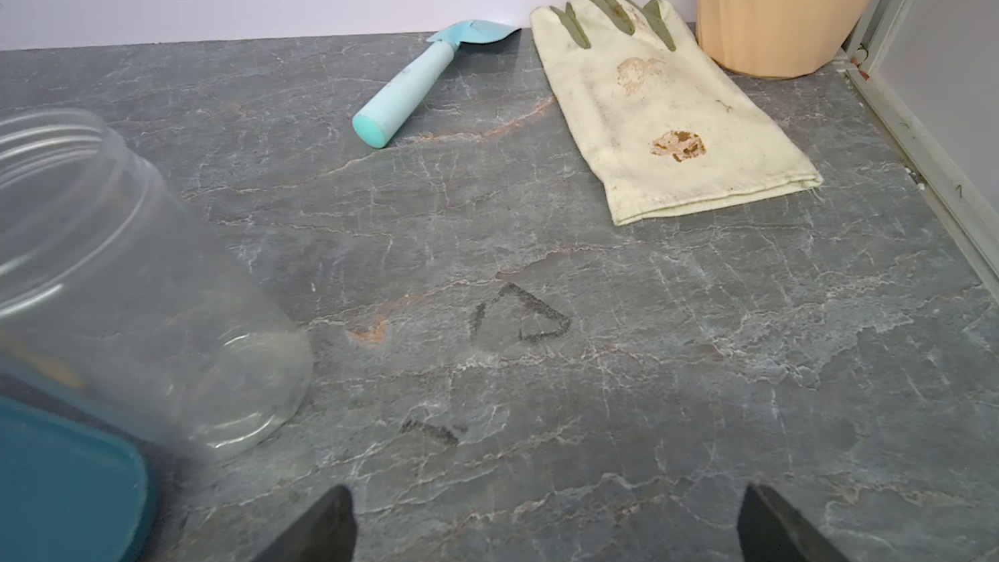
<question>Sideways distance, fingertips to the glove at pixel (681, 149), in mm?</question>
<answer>right by 87 mm</answer>
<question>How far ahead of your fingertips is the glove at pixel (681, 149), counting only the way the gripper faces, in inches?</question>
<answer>approximately 9.1 in</answer>
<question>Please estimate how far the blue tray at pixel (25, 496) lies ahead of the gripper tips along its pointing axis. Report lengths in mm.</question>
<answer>approximately 62 mm</answer>
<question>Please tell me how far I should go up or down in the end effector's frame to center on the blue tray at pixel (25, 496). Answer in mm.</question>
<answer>down by 77 mm</answer>
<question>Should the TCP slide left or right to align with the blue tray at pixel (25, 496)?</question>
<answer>left</answer>
